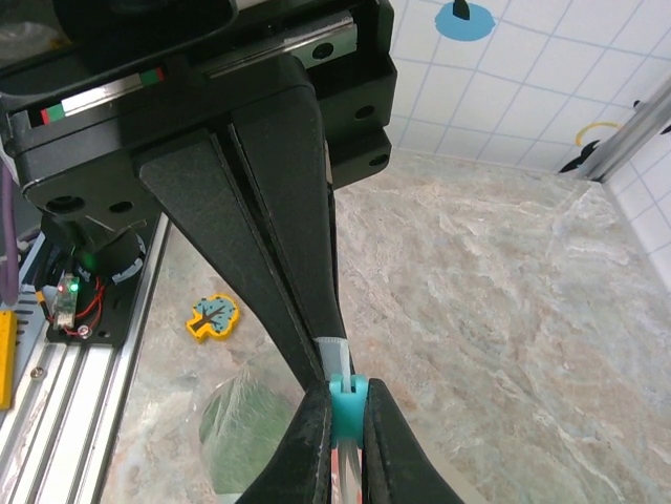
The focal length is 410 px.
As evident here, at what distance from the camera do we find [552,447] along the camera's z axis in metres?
0.440

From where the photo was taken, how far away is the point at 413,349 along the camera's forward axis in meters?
0.473

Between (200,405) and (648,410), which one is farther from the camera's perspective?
(648,410)

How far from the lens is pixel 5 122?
0.094 metres

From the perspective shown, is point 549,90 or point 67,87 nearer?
point 67,87

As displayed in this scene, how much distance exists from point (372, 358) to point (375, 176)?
11.36 inches

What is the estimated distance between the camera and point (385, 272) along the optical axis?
0.526 meters

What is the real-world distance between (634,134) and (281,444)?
2.807ft

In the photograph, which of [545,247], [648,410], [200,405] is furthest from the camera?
[545,247]

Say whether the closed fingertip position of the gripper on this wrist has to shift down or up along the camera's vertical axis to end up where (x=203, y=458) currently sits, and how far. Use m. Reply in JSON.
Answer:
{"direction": "down", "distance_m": 0.149}

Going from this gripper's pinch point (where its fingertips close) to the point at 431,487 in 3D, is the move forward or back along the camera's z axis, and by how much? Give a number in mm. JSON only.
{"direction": "back", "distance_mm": 41}

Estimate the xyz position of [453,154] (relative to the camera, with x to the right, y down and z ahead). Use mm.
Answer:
(211, -181, 760)

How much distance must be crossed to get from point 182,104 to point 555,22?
2.118 feet

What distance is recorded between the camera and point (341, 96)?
0.117 metres

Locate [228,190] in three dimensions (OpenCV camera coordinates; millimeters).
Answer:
(-26, -14, 94)

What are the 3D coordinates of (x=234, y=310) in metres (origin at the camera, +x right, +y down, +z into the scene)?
(-0.113, 0.062, 0.440)

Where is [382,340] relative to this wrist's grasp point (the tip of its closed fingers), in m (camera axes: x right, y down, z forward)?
(0.047, 0.066, 0.375)

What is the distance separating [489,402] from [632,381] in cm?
21.0

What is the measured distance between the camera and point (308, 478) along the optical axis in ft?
0.186

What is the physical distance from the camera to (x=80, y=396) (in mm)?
373

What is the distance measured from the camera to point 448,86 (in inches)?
25.31

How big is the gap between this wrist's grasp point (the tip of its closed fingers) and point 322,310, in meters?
0.022

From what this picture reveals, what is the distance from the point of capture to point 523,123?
2.310ft

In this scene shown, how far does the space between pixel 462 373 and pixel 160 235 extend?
388 millimetres

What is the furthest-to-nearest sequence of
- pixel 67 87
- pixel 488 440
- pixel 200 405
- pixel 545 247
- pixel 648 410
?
pixel 545 247
pixel 648 410
pixel 488 440
pixel 200 405
pixel 67 87

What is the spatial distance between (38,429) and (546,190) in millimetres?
751

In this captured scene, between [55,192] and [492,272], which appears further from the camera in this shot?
[492,272]
